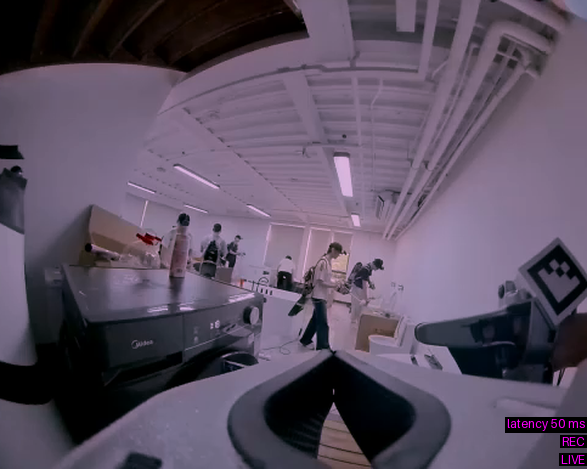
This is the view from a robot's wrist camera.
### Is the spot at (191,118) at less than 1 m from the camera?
No.

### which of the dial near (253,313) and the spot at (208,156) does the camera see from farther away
The spot at (208,156).

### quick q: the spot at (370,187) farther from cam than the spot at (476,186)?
Yes.

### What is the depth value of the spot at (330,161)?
2.62 m.

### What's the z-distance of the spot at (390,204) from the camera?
3.25 m.

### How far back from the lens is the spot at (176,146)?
3.21 m.

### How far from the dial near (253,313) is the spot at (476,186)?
2.07 m.

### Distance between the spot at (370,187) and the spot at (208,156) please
3.16 m.

